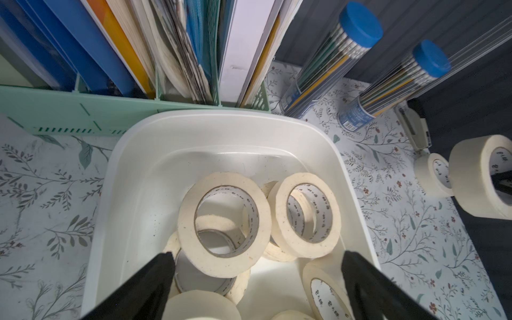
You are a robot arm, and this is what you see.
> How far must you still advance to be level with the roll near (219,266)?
Roughly 66 mm ahead of the tips.
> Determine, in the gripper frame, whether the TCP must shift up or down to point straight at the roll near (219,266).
Go down.
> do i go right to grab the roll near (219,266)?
No
